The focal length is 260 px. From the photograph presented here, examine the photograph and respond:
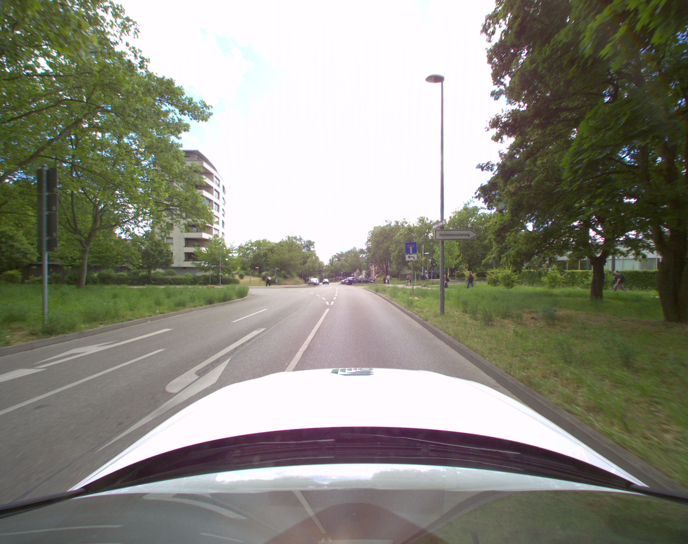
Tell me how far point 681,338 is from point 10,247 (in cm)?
4987

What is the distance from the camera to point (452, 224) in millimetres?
42152

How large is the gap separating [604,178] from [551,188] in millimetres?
1313

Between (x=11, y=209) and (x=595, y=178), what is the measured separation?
36.0m

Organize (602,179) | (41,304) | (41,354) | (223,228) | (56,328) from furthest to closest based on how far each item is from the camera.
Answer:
(223,228), (41,304), (56,328), (41,354), (602,179)

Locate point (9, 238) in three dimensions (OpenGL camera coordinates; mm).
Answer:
(-37883, 3477, -28781)

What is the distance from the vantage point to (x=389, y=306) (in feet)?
39.8

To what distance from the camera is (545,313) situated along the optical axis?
274 inches

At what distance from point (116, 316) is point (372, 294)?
14.4 metres

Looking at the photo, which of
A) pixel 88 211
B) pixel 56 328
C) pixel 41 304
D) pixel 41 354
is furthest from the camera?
pixel 88 211

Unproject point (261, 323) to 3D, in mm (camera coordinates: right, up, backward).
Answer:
(-2750, -1637, -8136)

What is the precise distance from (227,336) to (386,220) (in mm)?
68248

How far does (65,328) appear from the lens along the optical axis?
6267mm

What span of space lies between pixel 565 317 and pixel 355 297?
35.3ft

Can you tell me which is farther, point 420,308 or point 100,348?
point 420,308

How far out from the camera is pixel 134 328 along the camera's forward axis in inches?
293

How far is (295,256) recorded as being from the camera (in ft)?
174

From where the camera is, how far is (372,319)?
8.56m

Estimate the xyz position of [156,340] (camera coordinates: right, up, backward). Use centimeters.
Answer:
(-452, -162, -606)

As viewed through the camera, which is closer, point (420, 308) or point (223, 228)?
point (420, 308)

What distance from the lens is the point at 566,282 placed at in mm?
22473

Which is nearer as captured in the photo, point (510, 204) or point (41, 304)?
point (510, 204)

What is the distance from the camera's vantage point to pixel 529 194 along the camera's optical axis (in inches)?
236
